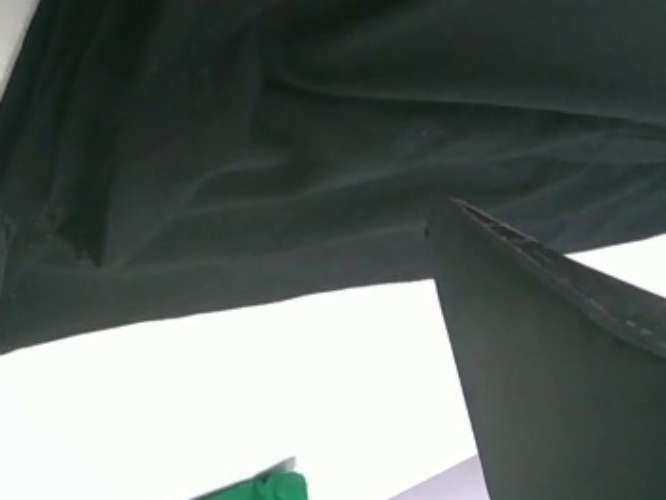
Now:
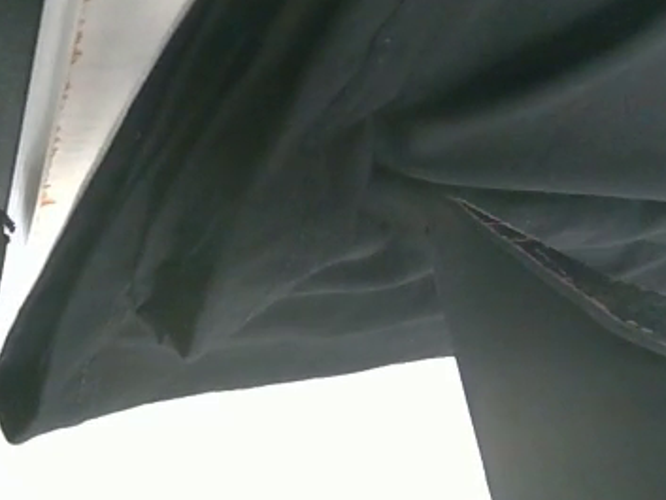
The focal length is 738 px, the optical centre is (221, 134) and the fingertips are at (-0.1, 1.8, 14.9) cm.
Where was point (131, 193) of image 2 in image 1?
[34, 115]
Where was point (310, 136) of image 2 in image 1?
[192, 41]
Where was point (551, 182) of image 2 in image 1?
[444, 91]
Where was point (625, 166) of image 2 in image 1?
[516, 78]
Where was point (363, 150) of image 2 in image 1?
[249, 57]
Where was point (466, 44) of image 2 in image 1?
out of view
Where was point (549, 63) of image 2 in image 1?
out of view
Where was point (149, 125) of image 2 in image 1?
[47, 45]
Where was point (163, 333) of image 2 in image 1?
[81, 249]
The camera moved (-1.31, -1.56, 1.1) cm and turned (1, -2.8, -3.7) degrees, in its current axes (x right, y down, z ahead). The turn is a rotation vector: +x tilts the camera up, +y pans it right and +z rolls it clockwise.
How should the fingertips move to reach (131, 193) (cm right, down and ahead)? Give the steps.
Same point in image 1: (34, 115)
Lens distortion: small
Corrected for the turn = (34, 115) rotated by (-1, 2.8, 3.7) degrees = (73, 117)
Disparity in y = 117 − 193 = -76 px
Pixels from centre = 117 − 134 = -17 px
Depth = (focal length × move down − pixels from centre × move ahead) / disparity = (738 × (-1.56) − (-17) × 1.1) / (-76) = (-1151.28 − (-18.7)) / (-76) = -1132.58 / (-76) = 14.9 cm
Right of the camera = (x − centre x) × depth / focal length = (131 − 221) × 14.9 / 738 = -1.8 cm
Down from the camera = (y − centre y) × depth / focal length = (193 − 134) × 14.9 / 738 = 1.2 cm
Offset = (right, down, depth) − fingertips = (-1.8, 1.2, 14.9) − (-0.1, 1.8, 14.9) = (-1.7, -0.6, 0.0) cm
Between the fingers? yes
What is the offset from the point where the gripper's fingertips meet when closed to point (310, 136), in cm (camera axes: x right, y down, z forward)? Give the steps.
Same point in image 1: (192, 41)
Lens distortion: small
Corrected for the turn = (192, 41) rotated by (-1, 2.8, 3.7) degrees = (234, 54)
Disparity in y = 54 − 136 = -82 px
Pixels from centre = 54 − 134 = -80 px
Depth = (focal length × move down − pixels from centre × move ahead) / disparity = (738 × (-1.56) − (-80) × 1.1) / (-82) = (-1151.28 − (-88)) / (-82) = -1063.28 / (-82) = 13.0 cm
Right of the camera = (x − centre x) × depth / focal length = (310 − 221) × 13.0 / 738 = 1.6 cm
Down from the camera = (y − centre y) × depth / focal length = (136 − 134) × 13.0 / 738 = 0.0 cm
Offset = (right, down, depth) − fingertips = (1.6, 0.0, 13.0) − (-0.1, 1.8, 14.9) = (1.7, -1.8, -1.9) cm
Between the fingers? no
